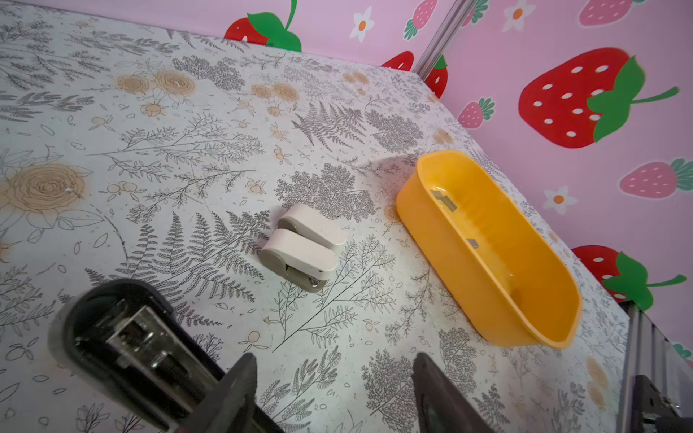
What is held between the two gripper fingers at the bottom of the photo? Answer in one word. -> Nothing
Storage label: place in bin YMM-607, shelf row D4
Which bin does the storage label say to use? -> The label says to use bin YMM-607.
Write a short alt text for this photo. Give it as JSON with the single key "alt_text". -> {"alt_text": "A table with a plant-patterned cover holding a yellow open container, a small white object and a black object with metal parts, in front of a pink strawberry-print wall."}
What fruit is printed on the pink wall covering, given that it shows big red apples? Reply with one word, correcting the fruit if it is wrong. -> Strawberries
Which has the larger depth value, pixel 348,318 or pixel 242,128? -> pixel 242,128
